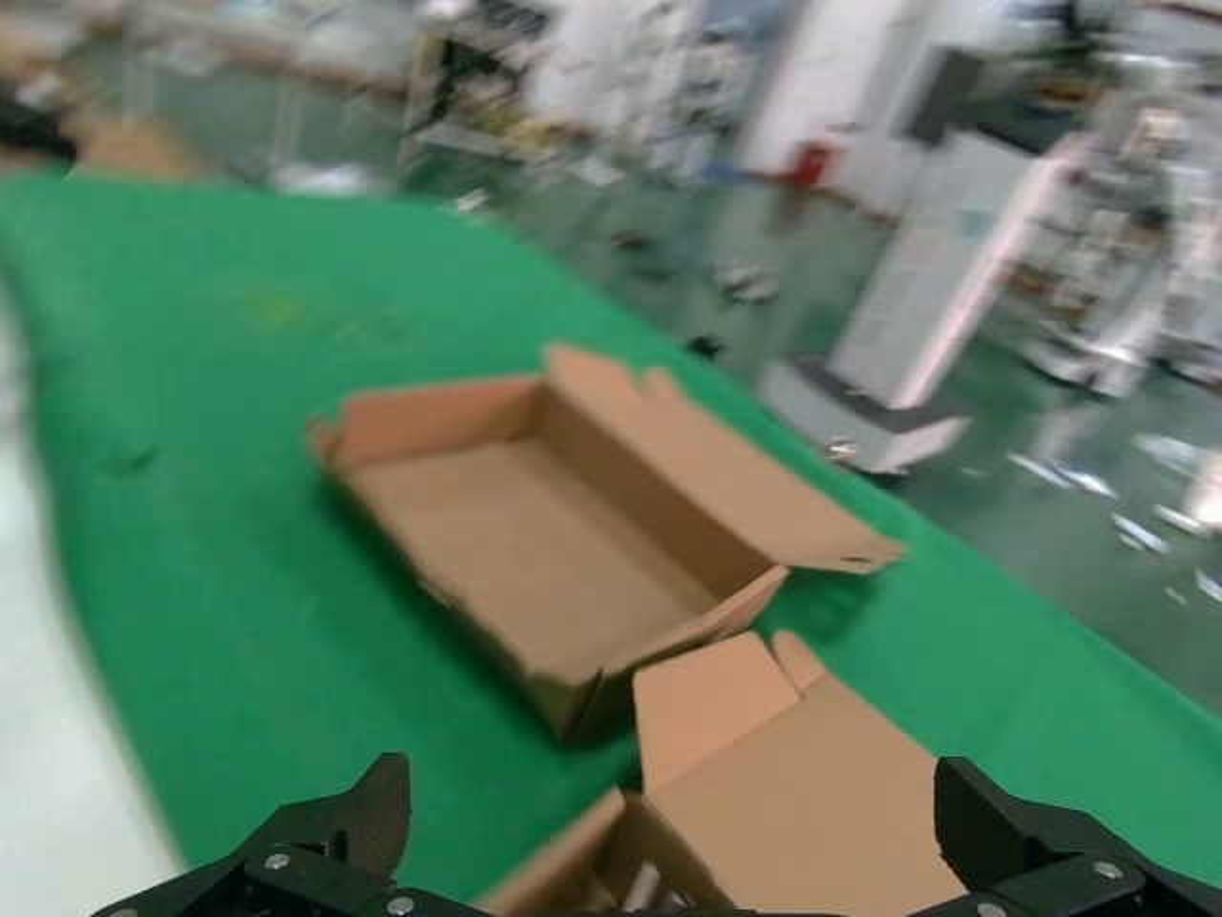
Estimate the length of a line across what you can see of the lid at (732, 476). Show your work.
Actual size ≈ 31.3 cm
Endpoints: (557, 348), (863, 572)
Apparent size = √((863 - 557)² + (572 - 348)²) = 379 px
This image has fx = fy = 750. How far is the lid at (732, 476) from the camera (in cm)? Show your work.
Depth = focal length × actual size / apparent size = 750 × 31.3 / 379 = 61.9 cm
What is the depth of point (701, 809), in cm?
31.9
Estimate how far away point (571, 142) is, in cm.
598.7
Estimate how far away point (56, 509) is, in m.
0.39
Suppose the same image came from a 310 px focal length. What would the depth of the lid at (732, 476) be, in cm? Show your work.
Depth = focal length × actual size / apparent size = 310 × 31.3 / 379 = 25.6 cm
